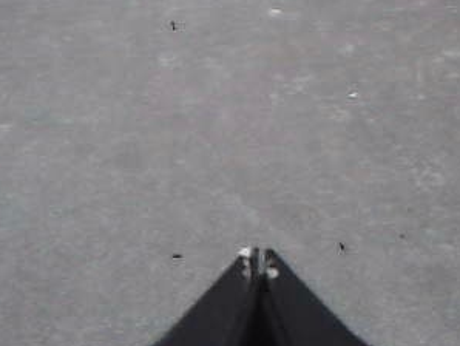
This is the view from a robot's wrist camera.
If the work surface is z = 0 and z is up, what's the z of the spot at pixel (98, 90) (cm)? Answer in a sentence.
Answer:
Relative to the work surface, the height of the spot at pixel (98, 90) is 0.0 centimeters.
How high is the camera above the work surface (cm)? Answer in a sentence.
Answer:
The camera is 21.5 centimeters above the work surface.
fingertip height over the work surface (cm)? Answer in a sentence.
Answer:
The fingertips are 12.0 centimeters off the work surface.
